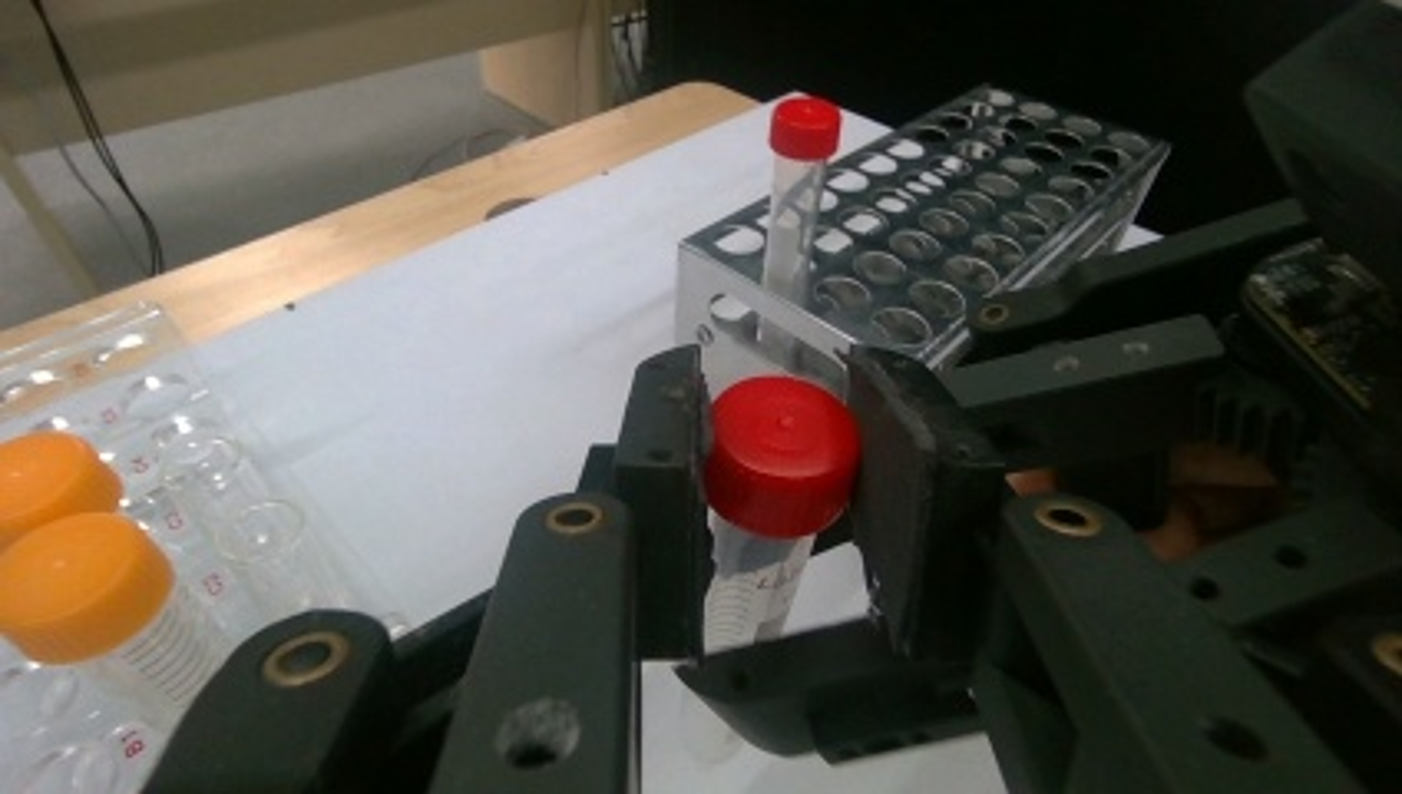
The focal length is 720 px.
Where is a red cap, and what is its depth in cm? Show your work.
Position in the image: (782, 461)
Endpoints: (715, 446), (855, 469)
Size in the image = √((855 − 715)² + (469 − 446)²) = 142 px
Actual size ≈ 1.9 cm
Depth = focal length × actual size ÷ size in the image = 720 × 1.9 ÷ 142 = 9.6 cm
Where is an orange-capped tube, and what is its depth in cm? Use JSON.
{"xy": [94, 603], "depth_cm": 10.6}
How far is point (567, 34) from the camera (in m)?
1.725
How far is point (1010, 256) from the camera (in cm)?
27.0
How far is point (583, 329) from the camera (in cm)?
34.3
